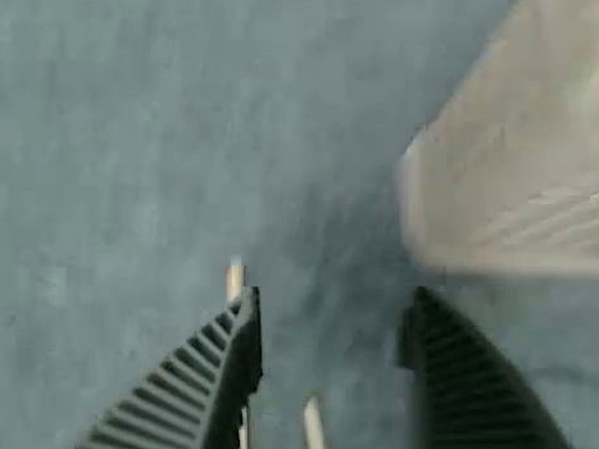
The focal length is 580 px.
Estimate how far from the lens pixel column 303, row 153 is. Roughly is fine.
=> roughly 314mm
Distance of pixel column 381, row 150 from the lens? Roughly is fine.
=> roughly 319mm
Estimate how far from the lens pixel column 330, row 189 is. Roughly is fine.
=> roughly 307mm
